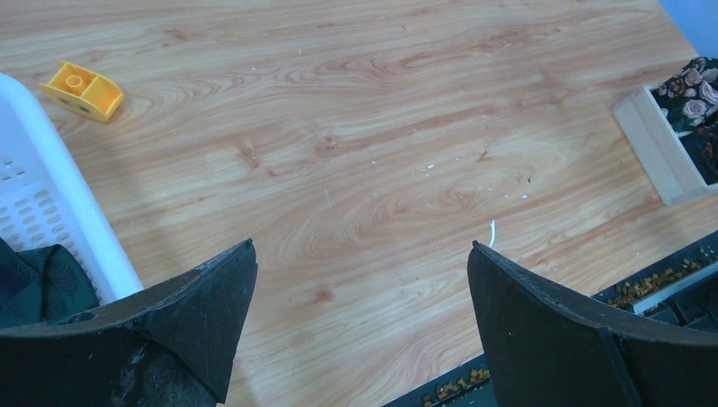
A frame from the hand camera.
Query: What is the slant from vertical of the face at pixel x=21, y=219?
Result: 84°
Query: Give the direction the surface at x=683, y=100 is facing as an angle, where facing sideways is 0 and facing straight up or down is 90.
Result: 17°
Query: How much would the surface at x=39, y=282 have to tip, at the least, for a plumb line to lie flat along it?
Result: 86°
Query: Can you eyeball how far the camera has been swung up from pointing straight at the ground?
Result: 23°
